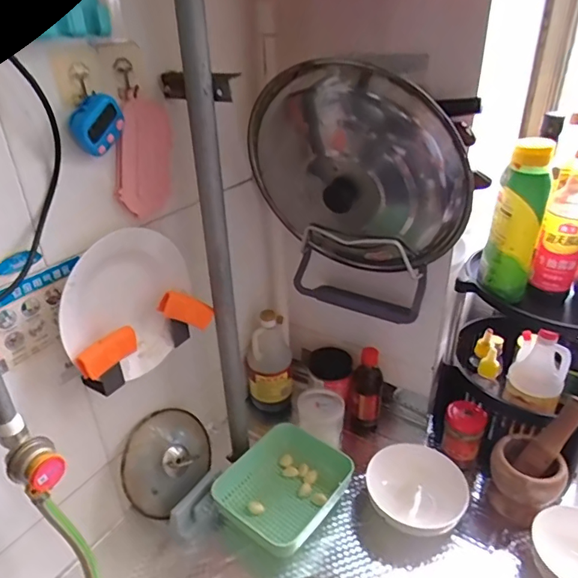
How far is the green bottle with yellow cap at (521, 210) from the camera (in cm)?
70.4
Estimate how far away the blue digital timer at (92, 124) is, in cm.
53.2
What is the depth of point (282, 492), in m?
0.75
